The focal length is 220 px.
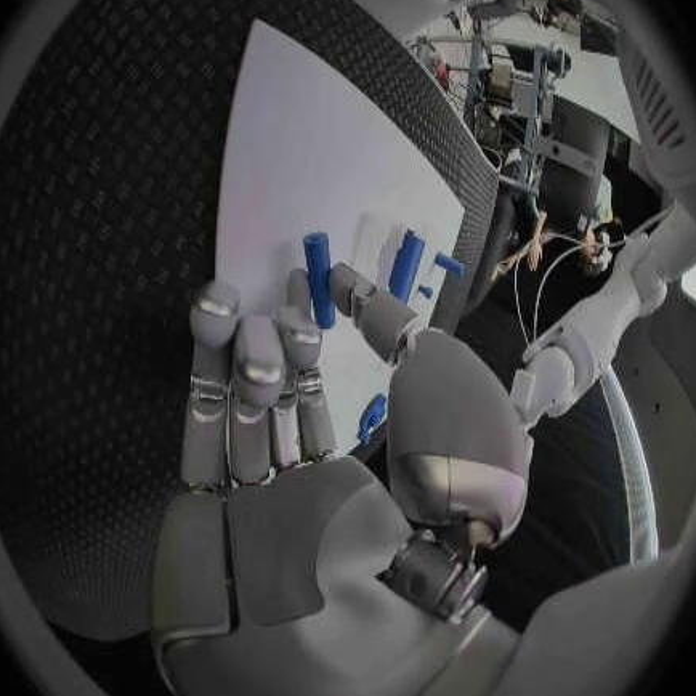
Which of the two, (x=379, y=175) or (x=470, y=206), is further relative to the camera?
(x=470, y=206)

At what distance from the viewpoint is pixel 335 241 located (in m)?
0.152

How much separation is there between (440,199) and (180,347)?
30.3 cm

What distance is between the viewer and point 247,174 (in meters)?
0.088

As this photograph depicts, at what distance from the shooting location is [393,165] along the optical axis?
0.520 ft

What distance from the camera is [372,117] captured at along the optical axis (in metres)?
0.122

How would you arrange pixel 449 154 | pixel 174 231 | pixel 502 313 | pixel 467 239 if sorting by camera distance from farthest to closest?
pixel 502 313
pixel 467 239
pixel 449 154
pixel 174 231

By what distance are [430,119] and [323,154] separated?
0.501 feet

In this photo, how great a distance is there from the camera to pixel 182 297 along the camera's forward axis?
0.094 metres

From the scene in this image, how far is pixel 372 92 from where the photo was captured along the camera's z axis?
0.113 m

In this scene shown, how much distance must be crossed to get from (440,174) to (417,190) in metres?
0.068

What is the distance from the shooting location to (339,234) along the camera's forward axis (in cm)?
15.2

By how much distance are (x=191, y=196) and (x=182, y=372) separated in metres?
0.083

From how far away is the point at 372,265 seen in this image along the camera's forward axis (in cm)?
19.6

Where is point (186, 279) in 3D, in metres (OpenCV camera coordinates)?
(-0.084, -0.028, 0.092)

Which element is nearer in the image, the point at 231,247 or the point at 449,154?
the point at 231,247

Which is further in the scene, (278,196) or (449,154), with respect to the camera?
(449,154)

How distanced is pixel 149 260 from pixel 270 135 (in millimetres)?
79

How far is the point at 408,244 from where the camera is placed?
18.4 centimetres

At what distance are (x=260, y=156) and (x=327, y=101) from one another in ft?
0.171

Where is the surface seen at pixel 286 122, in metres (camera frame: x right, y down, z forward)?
(-0.032, -0.096, 0.087)

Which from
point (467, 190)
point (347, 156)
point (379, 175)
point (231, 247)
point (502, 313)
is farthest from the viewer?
point (502, 313)

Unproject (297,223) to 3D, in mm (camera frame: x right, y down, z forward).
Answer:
(-31, -62, 123)
